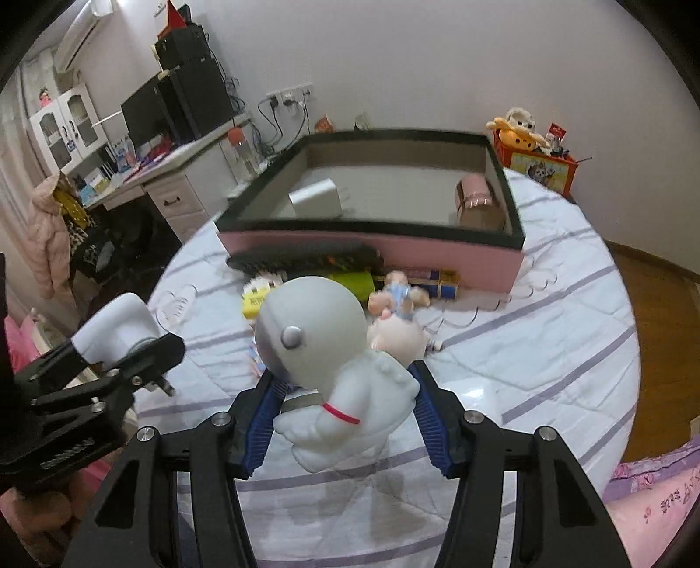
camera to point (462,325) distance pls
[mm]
Approximately 189 millimeters
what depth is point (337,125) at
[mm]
Approximately 1056 millimeters
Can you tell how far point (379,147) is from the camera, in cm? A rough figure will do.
Approximately 35 centimeters
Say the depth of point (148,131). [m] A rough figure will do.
Approximately 1.03 meters
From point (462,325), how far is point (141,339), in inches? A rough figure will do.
Approximately 8 inches
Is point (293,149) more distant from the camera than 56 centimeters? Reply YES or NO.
NO
